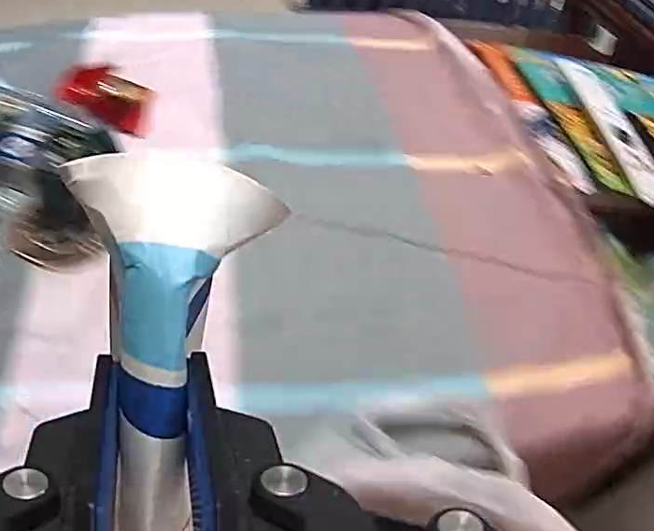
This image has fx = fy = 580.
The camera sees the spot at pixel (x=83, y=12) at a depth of 155.5 cm.
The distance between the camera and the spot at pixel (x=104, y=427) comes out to 8.7 cm.
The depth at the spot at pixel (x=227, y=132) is 46.3 cm.
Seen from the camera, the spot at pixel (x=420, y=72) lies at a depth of 57.9 cm.
